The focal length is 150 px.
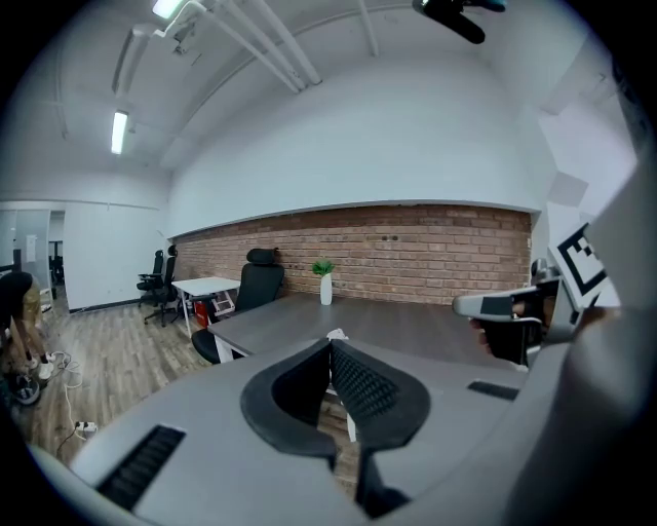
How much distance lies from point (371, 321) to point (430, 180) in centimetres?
89.8

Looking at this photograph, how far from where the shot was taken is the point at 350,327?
0.686m

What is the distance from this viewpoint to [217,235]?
71.79 inches

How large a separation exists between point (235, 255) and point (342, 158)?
152.4 centimetres

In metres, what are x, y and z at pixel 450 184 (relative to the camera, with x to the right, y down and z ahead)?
(0.732, -0.478, 0.736)

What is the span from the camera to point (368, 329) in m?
0.661

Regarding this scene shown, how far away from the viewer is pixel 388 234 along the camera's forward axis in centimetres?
103.5

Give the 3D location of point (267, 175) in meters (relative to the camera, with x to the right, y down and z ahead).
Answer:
(-0.560, -0.808, 1.253)

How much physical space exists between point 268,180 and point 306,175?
40.6 centimetres

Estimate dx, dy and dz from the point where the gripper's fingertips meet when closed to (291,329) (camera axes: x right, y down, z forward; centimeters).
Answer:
(-17.6, 24.1, 54.1)

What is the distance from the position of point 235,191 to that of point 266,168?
47.2cm

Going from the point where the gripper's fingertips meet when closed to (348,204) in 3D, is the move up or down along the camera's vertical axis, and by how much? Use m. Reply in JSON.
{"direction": "up", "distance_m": 0.456}

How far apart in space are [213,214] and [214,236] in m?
0.364

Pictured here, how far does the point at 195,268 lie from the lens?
2164 millimetres

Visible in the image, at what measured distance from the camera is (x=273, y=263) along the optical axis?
1320 millimetres

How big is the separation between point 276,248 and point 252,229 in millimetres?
461

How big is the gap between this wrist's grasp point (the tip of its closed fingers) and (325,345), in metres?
0.015

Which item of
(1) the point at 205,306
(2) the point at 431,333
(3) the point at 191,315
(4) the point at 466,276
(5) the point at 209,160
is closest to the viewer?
(2) the point at 431,333

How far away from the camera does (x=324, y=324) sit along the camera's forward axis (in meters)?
0.718

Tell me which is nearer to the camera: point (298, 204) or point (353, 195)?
point (353, 195)

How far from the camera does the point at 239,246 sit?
1.628m

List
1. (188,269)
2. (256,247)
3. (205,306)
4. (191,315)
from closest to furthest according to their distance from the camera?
(205,306)
(256,247)
(191,315)
(188,269)

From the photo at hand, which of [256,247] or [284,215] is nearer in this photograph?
[284,215]

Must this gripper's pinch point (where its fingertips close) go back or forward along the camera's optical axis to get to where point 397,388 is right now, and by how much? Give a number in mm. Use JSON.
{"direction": "back", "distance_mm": 56}

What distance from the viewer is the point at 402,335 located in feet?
1.934

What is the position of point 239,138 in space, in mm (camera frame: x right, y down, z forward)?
(-1079, -1521, 1423)
